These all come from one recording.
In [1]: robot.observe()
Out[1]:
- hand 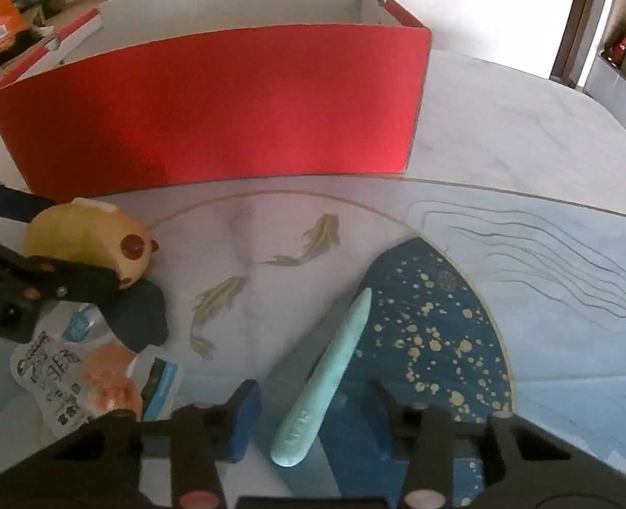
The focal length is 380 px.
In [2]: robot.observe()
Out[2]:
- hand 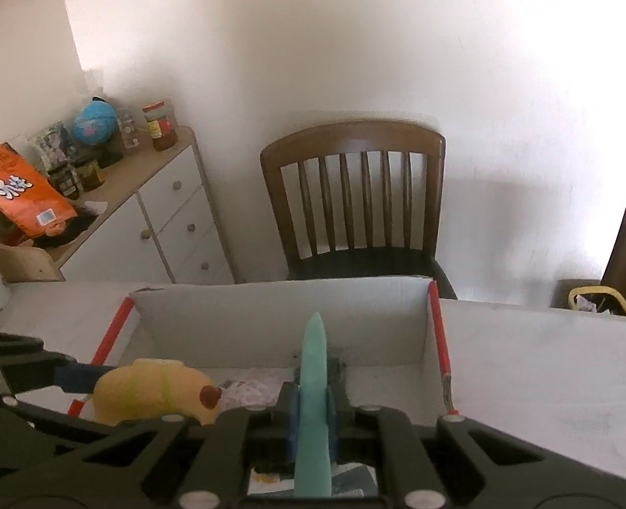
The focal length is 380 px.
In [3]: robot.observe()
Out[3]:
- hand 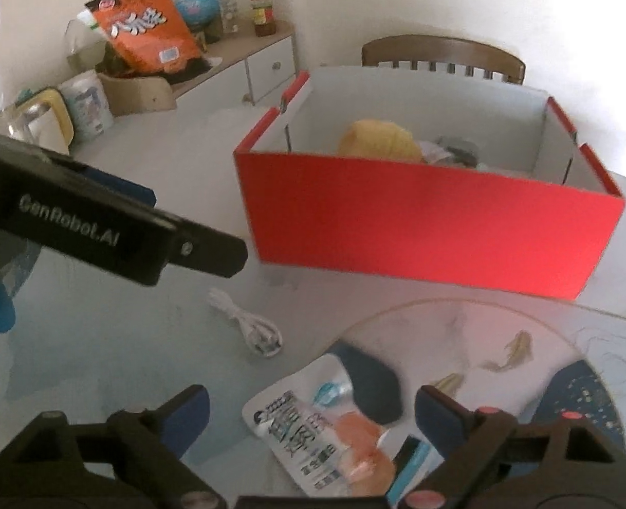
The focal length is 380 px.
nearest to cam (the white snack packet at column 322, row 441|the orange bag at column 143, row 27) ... The white snack packet.
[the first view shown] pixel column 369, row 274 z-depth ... 8.2 inches.
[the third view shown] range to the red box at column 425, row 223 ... 10.1 inches.
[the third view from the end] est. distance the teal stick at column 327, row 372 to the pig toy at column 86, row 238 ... 5.3 inches.
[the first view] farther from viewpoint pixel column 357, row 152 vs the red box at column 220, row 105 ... Pixel column 357, row 152.
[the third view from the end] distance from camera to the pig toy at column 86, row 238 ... 6.6 inches.
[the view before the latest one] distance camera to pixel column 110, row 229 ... 28.8 inches.
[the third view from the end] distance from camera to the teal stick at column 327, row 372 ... 6.4 inches.
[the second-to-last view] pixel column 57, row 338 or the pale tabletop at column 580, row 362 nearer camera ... The pale tabletop at column 580, row 362.
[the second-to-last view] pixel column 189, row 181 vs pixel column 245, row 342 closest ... Pixel column 245, row 342.
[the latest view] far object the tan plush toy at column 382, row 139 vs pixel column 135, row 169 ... Pixel column 135, row 169.
